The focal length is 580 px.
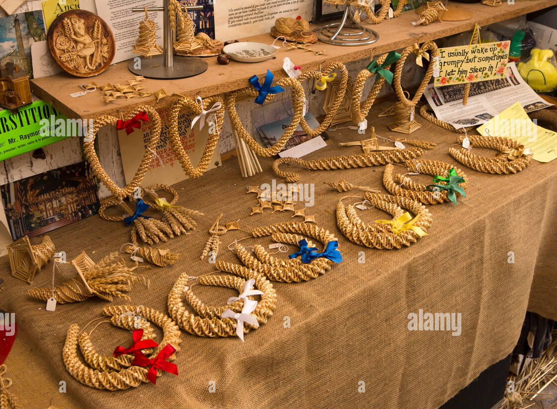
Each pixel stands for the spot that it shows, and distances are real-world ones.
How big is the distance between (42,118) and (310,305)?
76cm

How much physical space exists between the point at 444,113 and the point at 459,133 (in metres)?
0.13

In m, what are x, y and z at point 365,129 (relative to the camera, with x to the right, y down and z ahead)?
(0.31, -0.27, 2.08)

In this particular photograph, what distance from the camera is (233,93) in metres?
1.50

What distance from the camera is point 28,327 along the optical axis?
1235mm

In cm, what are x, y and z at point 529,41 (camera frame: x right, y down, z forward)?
(102, -67, 237)

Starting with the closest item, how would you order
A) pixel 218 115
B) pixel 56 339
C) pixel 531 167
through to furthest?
pixel 56 339 < pixel 218 115 < pixel 531 167

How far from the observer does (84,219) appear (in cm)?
159

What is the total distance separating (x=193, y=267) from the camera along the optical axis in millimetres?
1400

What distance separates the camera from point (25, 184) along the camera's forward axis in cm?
146

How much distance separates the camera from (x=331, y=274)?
1.36 meters

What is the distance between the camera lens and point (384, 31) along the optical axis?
1883 millimetres

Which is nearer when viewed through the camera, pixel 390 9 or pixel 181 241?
pixel 181 241

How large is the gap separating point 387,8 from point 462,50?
0.37m

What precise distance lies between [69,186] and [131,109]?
0.37 metres

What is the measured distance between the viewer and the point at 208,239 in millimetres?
1505

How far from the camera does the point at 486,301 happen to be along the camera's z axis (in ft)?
5.50

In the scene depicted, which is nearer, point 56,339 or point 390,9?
point 56,339

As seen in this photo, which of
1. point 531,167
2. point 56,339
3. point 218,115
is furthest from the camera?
point 531,167

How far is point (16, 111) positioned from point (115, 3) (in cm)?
37

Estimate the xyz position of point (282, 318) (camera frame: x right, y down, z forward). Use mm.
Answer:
(8, 243, 1235)

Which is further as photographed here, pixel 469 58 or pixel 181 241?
pixel 469 58

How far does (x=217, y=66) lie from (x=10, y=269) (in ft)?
2.36
